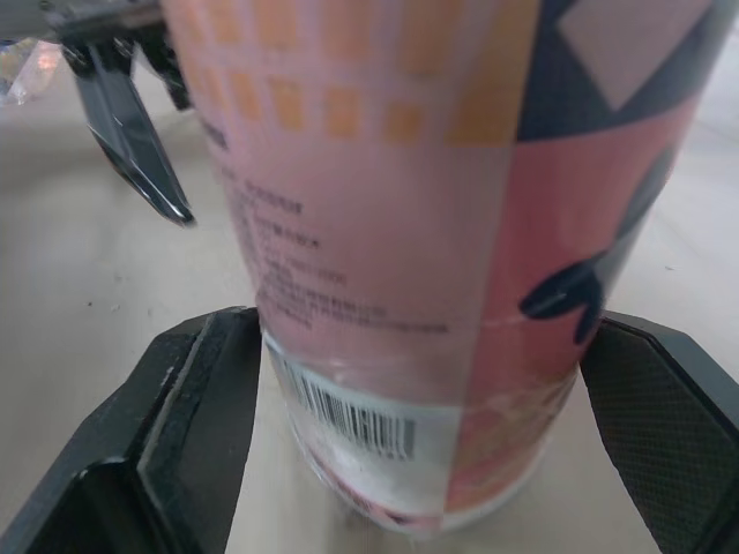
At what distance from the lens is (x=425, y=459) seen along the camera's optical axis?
72 mm

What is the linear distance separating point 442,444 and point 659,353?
37 mm

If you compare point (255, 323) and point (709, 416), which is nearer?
point (709, 416)

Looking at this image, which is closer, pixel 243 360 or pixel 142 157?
pixel 243 360

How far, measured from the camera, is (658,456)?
6.8 cm

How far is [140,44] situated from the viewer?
0.479 ft

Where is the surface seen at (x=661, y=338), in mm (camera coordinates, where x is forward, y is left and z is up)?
(72, -47, -10)

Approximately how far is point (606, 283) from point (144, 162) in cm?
12.4

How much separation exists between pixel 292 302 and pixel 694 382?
0.06 m

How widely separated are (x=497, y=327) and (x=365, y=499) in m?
0.05

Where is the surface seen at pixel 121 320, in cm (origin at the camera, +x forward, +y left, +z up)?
(15.0, 8.2, -1.4)

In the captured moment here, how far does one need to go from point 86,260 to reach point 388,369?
15.9cm

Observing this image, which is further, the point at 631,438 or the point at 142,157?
the point at 142,157

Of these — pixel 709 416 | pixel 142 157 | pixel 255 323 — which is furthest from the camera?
pixel 142 157

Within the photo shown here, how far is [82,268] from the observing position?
0.17 meters

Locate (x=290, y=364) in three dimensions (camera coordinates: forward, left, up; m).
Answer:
(0.072, 0.013, -0.014)

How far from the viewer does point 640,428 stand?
72mm

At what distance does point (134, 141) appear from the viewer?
134 mm

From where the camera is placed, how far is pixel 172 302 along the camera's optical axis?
0.511ft

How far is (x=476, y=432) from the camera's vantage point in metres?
0.07

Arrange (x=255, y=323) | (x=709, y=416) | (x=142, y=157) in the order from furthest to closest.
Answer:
(x=142, y=157)
(x=255, y=323)
(x=709, y=416)

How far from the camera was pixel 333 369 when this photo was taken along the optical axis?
0.213 ft

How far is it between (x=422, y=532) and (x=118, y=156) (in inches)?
5.07
